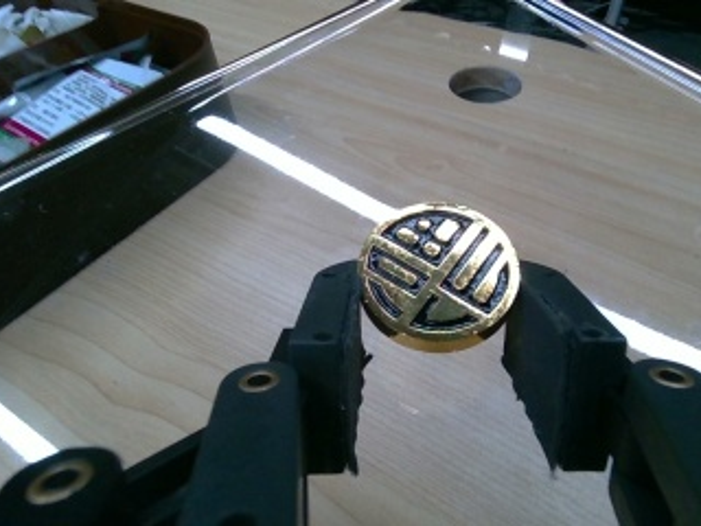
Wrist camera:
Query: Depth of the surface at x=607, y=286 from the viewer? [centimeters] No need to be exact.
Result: 21 centimeters.
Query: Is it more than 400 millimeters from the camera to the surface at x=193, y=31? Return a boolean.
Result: False
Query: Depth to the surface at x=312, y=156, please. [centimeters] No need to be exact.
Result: 29 centimeters.
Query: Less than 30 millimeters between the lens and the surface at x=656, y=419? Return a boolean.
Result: False
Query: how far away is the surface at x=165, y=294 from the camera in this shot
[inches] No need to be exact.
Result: 9 inches.
